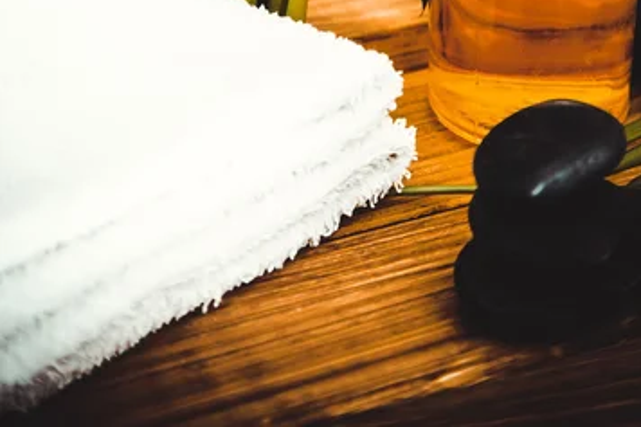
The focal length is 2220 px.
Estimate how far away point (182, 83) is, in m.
0.559
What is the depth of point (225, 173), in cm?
54.4
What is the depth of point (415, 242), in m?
0.579
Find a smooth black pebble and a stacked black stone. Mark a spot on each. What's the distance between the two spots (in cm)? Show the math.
Smooth black pebble: pixel (566, 292), depth ~ 54.0 cm
Stacked black stone: pixel (557, 229), depth ~ 53.3 cm
Gap across the image ~ 1.7 cm
Depth gap = 54.0 - 53.3 = 0.7 cm
Straight-line distance = sqrt(gap across the image**2 + depth gap**2) = sqrt(1.7**2 + 0.7**2) = 1.8 cm
